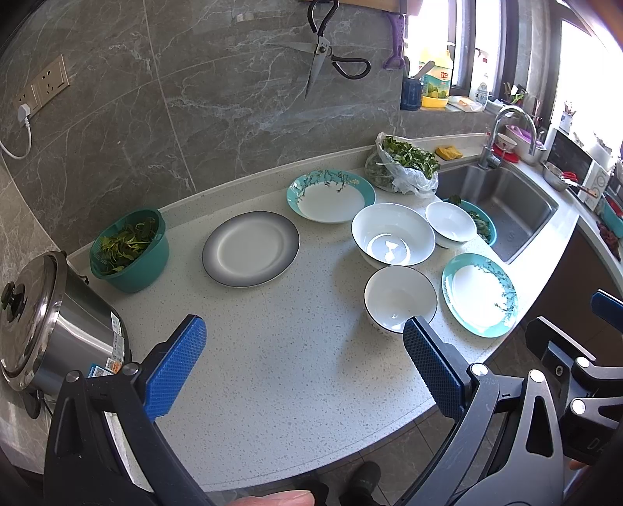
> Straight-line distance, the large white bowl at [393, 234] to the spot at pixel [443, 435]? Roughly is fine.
About 44 inches.
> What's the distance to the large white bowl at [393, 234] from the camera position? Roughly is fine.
About 19 inches.
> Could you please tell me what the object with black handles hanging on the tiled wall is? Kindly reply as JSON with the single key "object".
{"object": "scissors"}
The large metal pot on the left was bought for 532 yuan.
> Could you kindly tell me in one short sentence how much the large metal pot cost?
The large metal pot cost 532 yuan.
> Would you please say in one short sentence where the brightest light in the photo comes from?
The brightest light comes from the windows at the upper right.
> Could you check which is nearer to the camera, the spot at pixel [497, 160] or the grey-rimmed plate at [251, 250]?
The grey-rimmed plate at [251, 250].
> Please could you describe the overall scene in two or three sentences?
This is a kitchen with a pale speckled countertop that curves around towards a metal sink. Plates, bowls and containers of leafy greens are spread over the counter, and a large metal pot stands on the left. Dark grippers with blue pads reach in from the lower part of the view.
